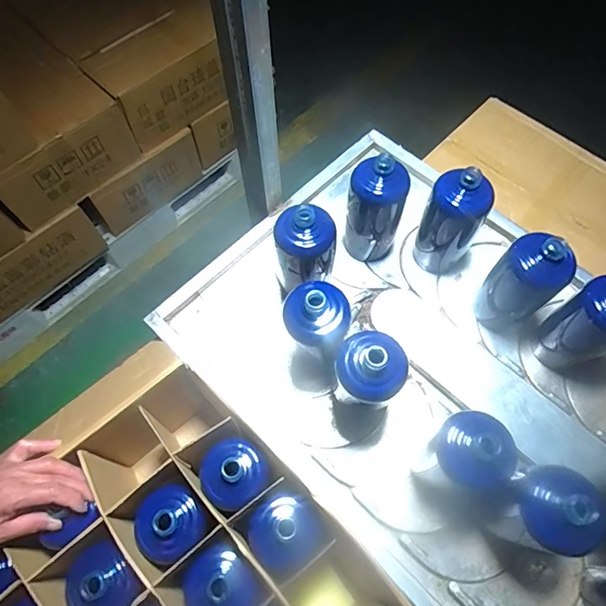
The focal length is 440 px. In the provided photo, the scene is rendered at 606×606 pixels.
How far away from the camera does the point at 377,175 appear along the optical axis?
0.60m

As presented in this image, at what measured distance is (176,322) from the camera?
2.312 ft

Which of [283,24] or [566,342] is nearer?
[566,342]

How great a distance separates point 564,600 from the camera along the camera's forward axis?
533mm

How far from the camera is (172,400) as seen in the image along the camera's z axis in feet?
2.23

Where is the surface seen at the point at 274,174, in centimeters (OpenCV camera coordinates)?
(-4.5, -20.5, 70.6)

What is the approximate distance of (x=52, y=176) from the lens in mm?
1077

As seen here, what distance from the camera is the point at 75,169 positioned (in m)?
1.11

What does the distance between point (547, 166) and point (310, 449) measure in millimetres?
777

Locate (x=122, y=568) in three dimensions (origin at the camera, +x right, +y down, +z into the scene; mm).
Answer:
(-207, 304, 508)

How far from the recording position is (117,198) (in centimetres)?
127.2

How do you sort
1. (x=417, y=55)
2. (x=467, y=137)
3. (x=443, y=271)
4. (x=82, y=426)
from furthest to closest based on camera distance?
(x=417, y=55) > (x=467, y=137) > (x=443, y=271) > (x=82, y=426)

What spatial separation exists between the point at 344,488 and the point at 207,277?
0.38 metres

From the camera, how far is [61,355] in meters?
1.37

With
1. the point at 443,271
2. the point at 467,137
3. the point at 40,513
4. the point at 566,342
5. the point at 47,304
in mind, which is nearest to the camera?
the point at 40,513

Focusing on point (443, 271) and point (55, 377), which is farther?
point (55, 377)

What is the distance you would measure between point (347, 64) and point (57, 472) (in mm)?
1720

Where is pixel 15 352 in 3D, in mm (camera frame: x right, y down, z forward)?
(-863, 149, 1333)

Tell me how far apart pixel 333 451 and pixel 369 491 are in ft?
0.23

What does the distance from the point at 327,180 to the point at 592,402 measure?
0.55m

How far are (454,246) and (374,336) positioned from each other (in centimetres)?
26.0

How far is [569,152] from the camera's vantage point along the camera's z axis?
0.93 m

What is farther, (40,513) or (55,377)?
(55,377)
